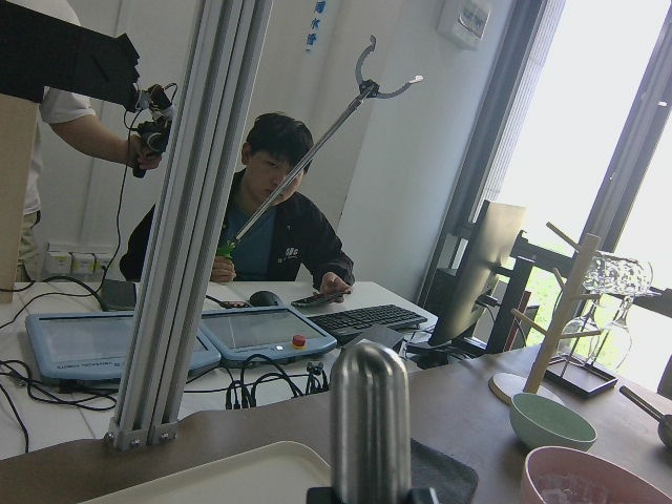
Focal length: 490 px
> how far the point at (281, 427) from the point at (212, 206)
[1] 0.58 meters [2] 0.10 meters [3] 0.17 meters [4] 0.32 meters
4
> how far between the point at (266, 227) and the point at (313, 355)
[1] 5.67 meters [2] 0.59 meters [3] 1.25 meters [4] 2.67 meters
2
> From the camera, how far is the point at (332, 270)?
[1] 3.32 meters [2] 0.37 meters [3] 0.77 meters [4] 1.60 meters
4
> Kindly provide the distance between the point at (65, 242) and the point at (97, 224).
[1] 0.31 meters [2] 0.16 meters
2
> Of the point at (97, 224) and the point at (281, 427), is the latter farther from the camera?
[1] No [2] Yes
1
